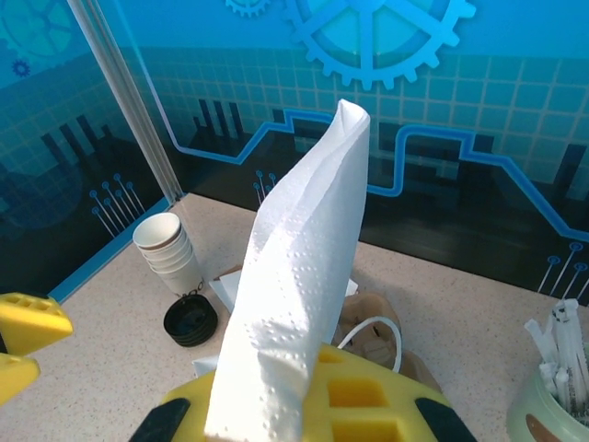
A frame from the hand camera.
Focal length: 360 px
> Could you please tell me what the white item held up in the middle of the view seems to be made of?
Thin, textured paper, like a napkin
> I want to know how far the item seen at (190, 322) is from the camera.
673 mm
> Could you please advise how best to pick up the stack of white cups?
Grip it gently around the sides, without squeezing
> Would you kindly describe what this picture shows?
A yellow gripper holds up a folded white paper napkin over a speckled counter with stacked white cups, black lids and a container of wrapped sticks, in front of a blue wall decorated with gears.
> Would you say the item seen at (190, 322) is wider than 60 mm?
yep
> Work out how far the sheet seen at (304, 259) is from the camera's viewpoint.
75 mm
